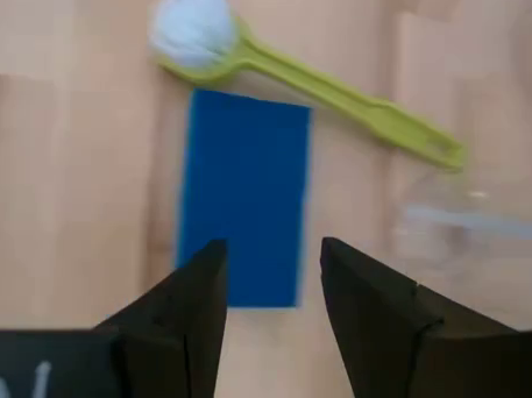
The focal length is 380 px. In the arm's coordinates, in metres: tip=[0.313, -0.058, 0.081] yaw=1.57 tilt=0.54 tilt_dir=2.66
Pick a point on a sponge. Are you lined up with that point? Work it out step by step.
Sponge: pixel (246, 194)
Going straight down, the gripper lands at: (217, 249)
Error right in the image ≈ 0.011 m
Error up in the image ≈ 0.027 m
Image right, in the arm's axes = (cos(yaw), sin(yaw)) = (cos(1.57), sin(1.57)) = (0.001, 1.000)
Image up, in the arm's axes = (-sin(yaw), cos(yaw)) = (-1.000, 0.001)
Move = error right · image right + error up · image up = 0.011 · (0.001, 1.000) + 0.027 · (-1.000, 0.001) = (-0.027, 0.011) m
New position = tip + move = (0.313, -0.058) + (-0.027, 0.011) = (0.286, -0.047) m
Distance to move = √((-0.027)² + 0.011²) = 0.029 m
Lined up (within 0.02 m)? 0.029 ≥ 0.02, so no
